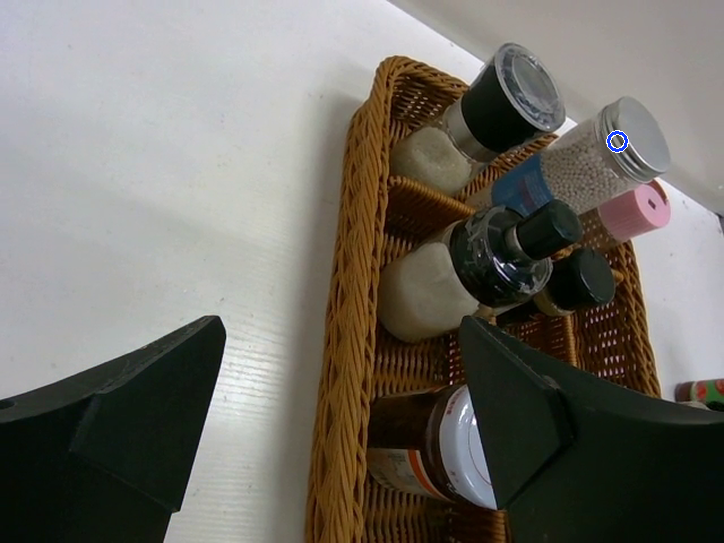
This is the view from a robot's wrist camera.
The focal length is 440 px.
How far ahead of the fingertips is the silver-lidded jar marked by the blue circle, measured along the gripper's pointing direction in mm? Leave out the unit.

161

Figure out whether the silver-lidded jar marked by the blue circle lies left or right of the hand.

right

